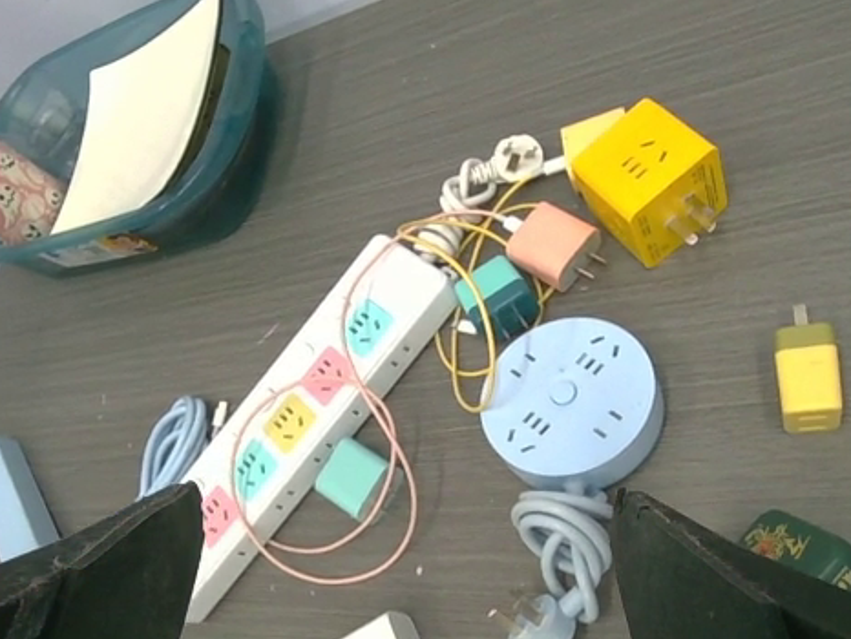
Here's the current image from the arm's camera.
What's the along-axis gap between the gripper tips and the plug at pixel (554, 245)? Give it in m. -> about 0.282 meters
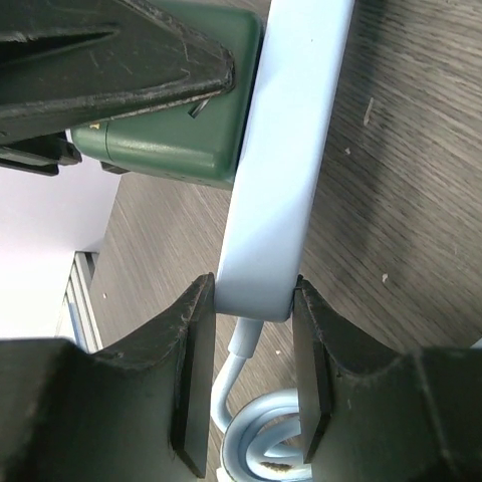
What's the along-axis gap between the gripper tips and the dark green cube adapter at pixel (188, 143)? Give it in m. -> about 0.024 meters
